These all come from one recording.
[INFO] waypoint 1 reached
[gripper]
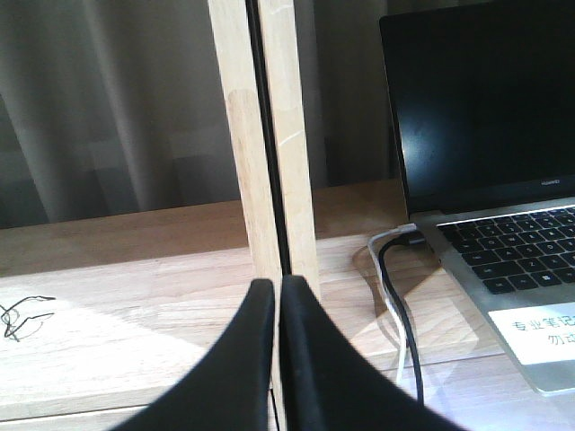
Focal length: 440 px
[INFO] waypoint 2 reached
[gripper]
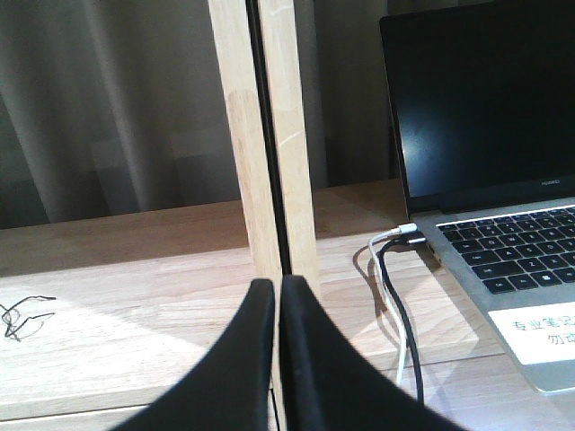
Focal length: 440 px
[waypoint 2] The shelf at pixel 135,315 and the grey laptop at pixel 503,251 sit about 33.0 cm from each other.
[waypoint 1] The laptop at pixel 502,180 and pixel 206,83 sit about 39.1 cm from each other.
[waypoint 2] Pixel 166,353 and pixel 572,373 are 28.0 cm apart.
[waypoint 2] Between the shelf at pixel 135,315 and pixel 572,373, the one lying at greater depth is the shelf at pixel 135,315.
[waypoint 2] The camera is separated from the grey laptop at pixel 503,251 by 39.6 cm.
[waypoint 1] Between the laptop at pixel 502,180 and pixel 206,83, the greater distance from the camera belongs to pixel 206,83.
